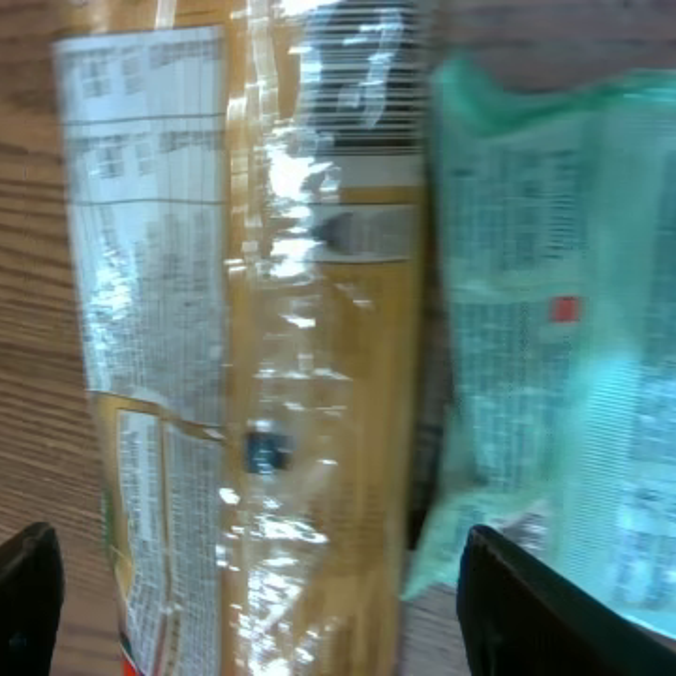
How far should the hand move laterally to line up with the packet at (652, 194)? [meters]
0.077 right

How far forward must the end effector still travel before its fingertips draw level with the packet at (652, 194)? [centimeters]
4.8

